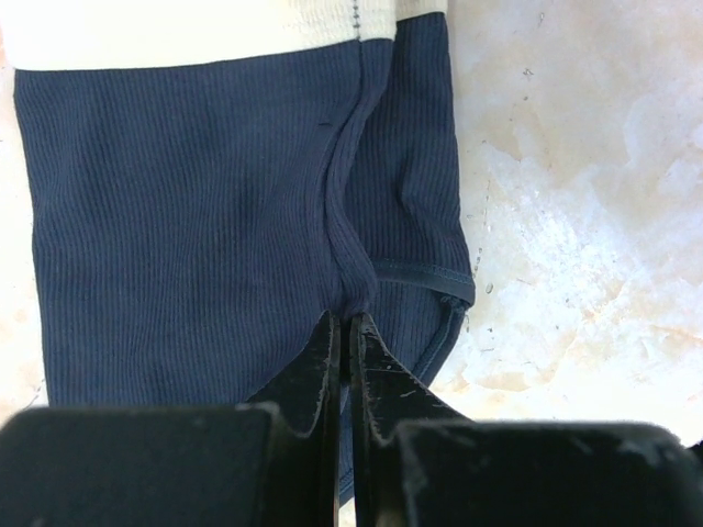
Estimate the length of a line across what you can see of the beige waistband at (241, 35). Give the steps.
Real size ≈ 14.0 cm
Opposite edges: (3, 35), (393, 35)
Size in the image = 393 − 3 = 390 px
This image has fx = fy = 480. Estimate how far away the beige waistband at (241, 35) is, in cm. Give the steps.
Distance = focal length × real size / size in the image = 480 × 14.0 / 390 = 17.2 cm
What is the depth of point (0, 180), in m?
0.183
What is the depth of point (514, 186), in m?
0.172
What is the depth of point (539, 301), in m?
0.178
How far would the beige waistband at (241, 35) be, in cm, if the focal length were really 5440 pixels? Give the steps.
Distance = focal length × real size / size in the image = 5440 × 14.0 / 390 = 195.3 cm
